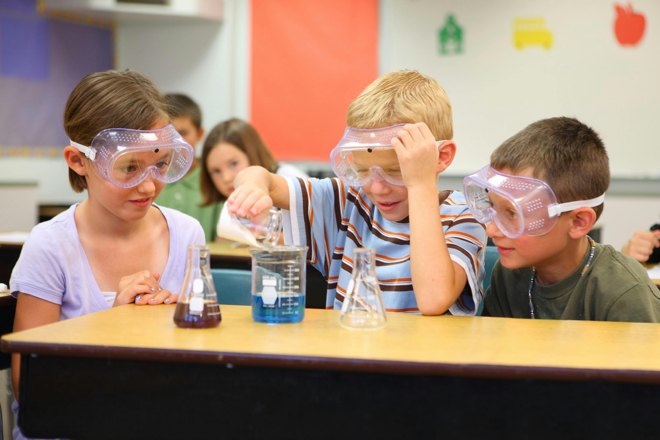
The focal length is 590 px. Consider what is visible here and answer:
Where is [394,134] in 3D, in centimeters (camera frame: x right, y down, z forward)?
(15, -20, 138)

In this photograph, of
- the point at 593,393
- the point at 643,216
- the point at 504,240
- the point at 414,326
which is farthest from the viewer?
the point at 643,216

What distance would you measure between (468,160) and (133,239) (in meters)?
3.62

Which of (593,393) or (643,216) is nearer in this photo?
(593,393)

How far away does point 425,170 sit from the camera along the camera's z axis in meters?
1.34

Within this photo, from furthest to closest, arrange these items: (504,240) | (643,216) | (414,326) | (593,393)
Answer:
(643,216), (504,240), (414,326), (593,393)

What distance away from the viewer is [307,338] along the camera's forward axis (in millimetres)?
1049

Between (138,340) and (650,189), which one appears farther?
(650,189)

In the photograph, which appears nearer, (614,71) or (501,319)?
(501,319)

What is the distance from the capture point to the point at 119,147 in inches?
56.4

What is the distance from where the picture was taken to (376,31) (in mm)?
5016

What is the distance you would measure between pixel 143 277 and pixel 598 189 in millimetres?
1125

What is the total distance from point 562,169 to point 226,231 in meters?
0.82

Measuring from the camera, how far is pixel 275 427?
979 millimetres

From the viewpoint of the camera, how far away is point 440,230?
1314 millimetres

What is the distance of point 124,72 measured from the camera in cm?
170

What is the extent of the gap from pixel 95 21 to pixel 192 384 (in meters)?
5.46

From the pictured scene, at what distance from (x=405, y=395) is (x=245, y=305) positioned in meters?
0.63

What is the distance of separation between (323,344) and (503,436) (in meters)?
0.33

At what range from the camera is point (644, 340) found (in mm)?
1083

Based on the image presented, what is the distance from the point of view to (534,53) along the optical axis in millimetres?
4590

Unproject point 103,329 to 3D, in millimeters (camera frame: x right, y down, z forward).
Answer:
(-424, 204, 1101)

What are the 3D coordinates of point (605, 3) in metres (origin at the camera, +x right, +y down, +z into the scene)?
(2.06, -1.61, 4.39)
